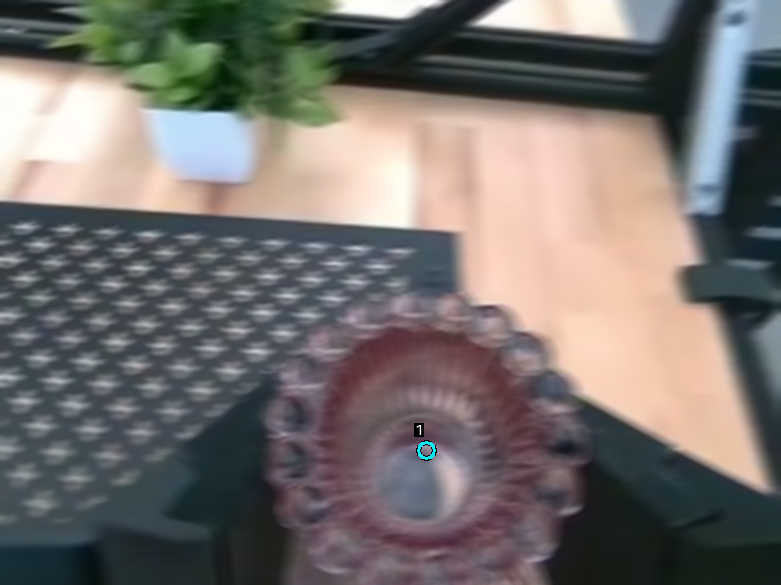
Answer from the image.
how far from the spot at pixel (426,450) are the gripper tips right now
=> roughly 0.8 inches
